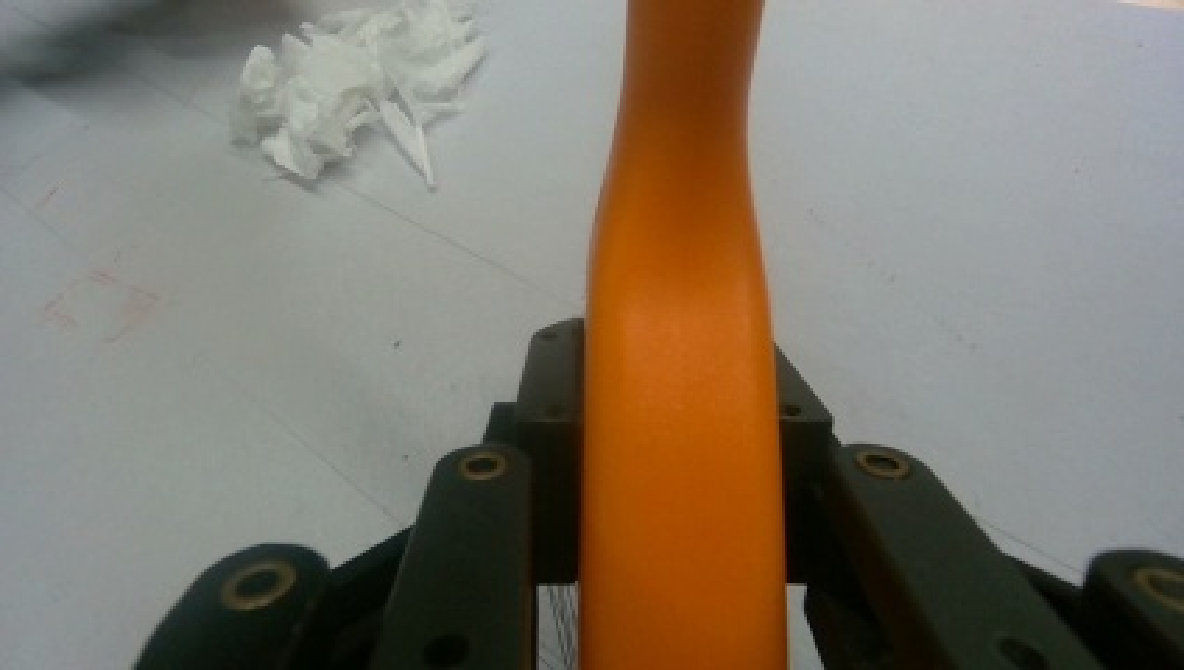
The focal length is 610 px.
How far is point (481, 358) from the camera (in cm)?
21.0
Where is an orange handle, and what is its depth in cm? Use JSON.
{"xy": [679, 523], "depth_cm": 6.7}
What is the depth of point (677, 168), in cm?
8.3
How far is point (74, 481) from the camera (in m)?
0.20
